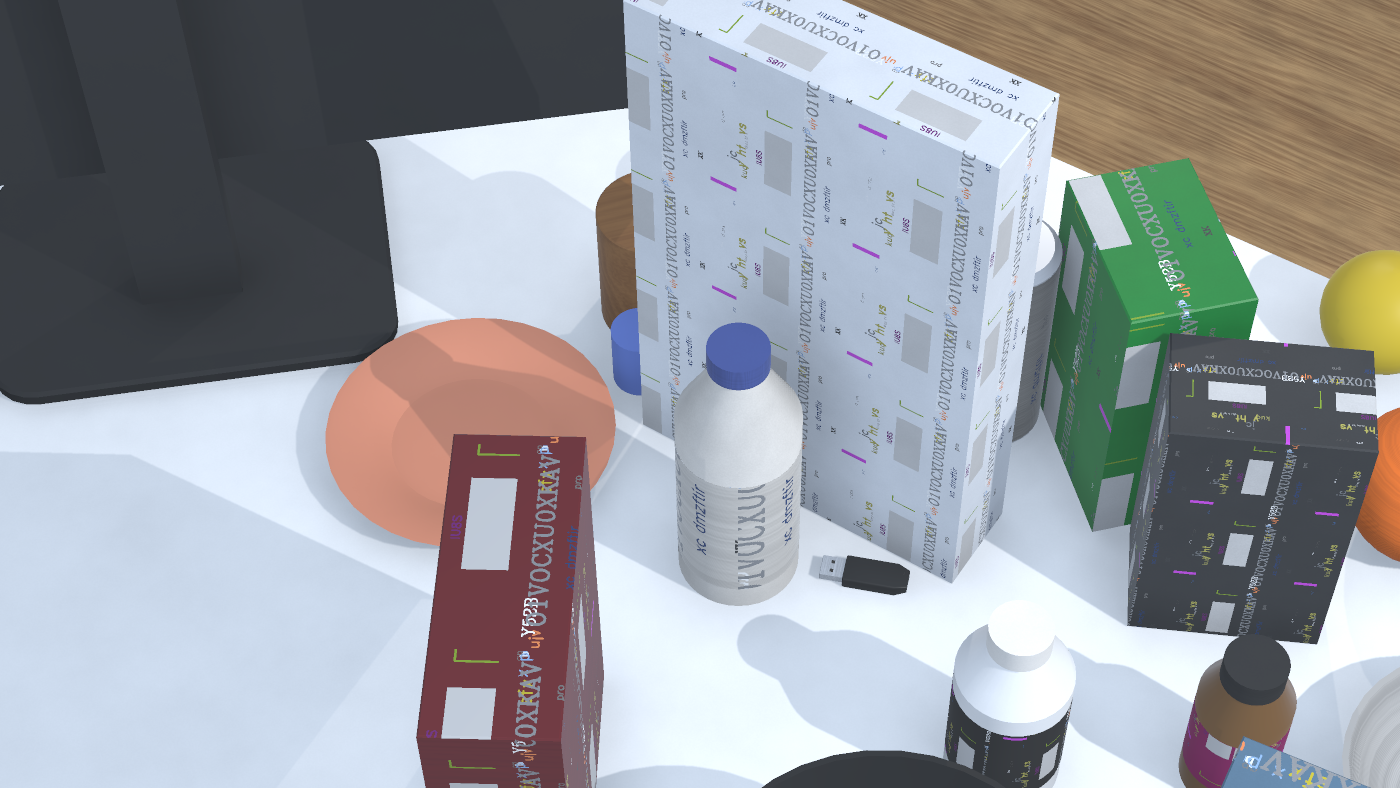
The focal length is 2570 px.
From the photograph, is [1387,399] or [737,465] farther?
[1387,399]

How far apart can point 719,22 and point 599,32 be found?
23.6 cm

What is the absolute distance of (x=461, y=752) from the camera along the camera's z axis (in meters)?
1.032

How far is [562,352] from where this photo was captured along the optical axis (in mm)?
1380

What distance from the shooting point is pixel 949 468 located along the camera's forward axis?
4.040 ft

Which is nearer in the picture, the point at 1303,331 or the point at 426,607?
the point at 426,607

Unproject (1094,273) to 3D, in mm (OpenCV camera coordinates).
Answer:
(189, -58, 1230)

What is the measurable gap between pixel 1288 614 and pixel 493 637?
42.6 cm

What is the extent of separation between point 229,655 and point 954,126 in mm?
465

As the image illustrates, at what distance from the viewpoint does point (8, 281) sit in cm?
142.2

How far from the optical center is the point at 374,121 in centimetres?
136.8

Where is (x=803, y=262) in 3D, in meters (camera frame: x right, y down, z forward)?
(0.048, -0.061, 1.185)

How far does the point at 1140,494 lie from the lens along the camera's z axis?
50.22 inches

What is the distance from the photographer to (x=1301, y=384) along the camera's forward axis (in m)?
1.176

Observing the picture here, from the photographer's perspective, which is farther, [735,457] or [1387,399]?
[1387,399]

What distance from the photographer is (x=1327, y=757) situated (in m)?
1.235

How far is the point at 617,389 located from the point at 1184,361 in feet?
1.093
